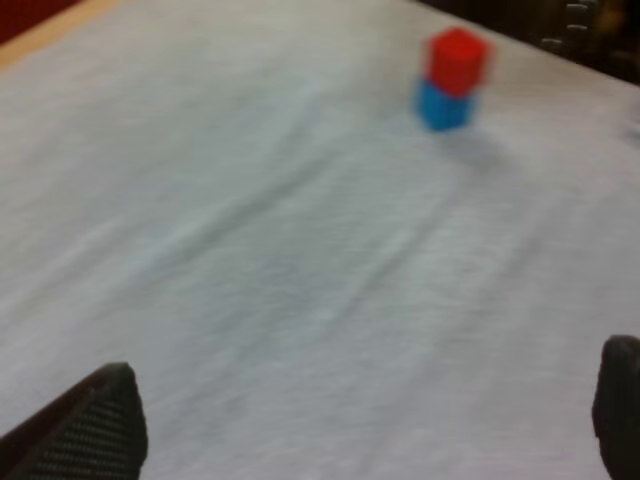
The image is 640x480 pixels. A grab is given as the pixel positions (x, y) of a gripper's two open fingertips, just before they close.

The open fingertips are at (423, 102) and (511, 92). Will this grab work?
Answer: No

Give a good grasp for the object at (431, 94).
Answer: [[415, 86], [501, 75]]

